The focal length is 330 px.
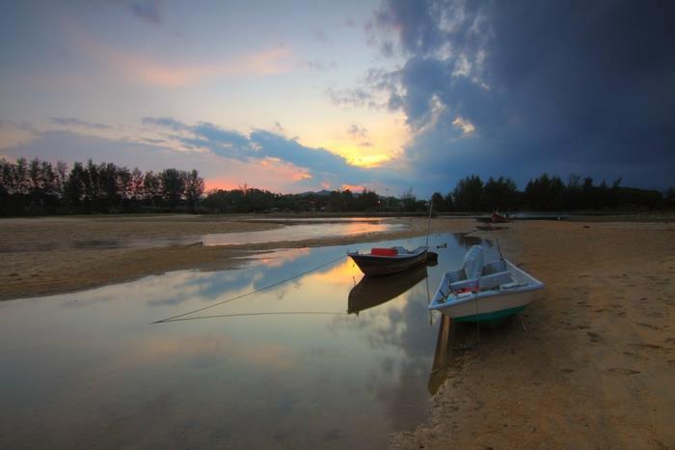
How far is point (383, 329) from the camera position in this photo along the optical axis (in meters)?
8.31

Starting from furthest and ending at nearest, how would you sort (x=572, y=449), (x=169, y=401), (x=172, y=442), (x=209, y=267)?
(x=209, y=267) > (x=169, y=401) > (x=172, y=442) > (x=572, y=449)

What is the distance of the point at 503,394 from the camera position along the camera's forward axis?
15.7 feet

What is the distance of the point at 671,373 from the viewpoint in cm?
459

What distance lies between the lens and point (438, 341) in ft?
24.0

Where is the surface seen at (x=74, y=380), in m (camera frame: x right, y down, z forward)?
(-4.78, 2.83, 5.93)

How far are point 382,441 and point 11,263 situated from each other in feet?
64.3

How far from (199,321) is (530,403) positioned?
8.03 meters

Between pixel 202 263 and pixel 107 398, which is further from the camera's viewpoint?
pixel 202 263

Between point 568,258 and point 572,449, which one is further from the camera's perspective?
point 568,258

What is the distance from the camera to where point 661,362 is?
488 cm

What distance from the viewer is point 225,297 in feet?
37.0

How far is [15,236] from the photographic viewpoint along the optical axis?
26.1 metres

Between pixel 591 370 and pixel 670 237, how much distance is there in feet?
75.8

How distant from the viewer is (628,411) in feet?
13.0

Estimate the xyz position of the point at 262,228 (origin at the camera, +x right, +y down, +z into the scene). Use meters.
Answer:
(-9.69, 0.44, 42.25)

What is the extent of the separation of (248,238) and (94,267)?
615 inches

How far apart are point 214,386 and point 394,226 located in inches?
1698

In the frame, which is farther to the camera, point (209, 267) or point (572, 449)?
point (209, 267)

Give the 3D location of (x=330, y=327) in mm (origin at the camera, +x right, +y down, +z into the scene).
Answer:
(-190, 2698, 8562)

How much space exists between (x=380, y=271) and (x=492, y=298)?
7.75 m

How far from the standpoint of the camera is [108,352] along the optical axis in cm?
714

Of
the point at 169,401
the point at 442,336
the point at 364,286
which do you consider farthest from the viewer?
the point at 364,286
